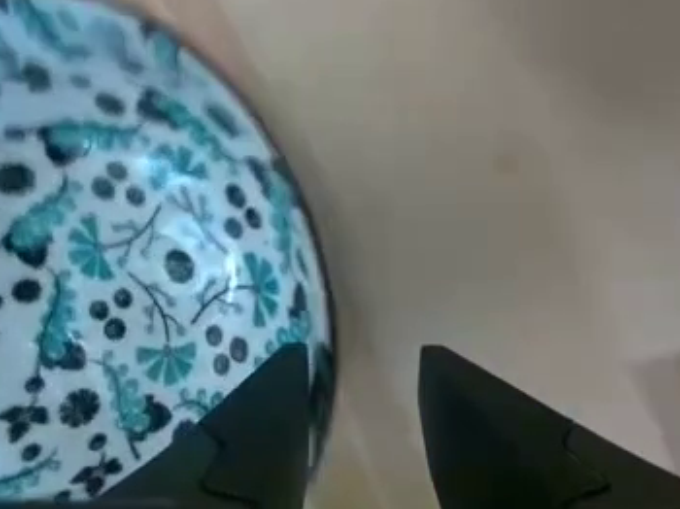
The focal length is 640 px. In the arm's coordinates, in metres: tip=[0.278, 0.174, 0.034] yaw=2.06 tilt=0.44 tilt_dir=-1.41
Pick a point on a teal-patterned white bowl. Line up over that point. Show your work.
Teal-patterned white bowl: at (82, 265)
Going straight down, the gripper lands at: (427, 302)
Error right in the picture ≈ -0.092 m
Error up in the picture ≈ 0.005 m
Picture right, in the arm's axes = (cos(yaw), sin(yaw)) = (cos(2.06), sin(2.06)) = (-0.470, 0.883)
Picture up, in the arm's axes = (-sin(yaw), cos(yaw)) = (-0.883, -0.470)
Move = error right × picture right + error up × picture up = -0.092 × (-0.470, 0.883) + 0.005 × (-0.883, -0.470) = (0.039, -0.084) m
Goal = tip + move = (0.278, 0.174) + (0.039, -0.084) = (0.317, 0.090) m
Length of the move = √(0.039² + (-0.084)²) = 0.093 m
Lined up already (within 0.02 m)? 0.093 ≥ 0.02, so no
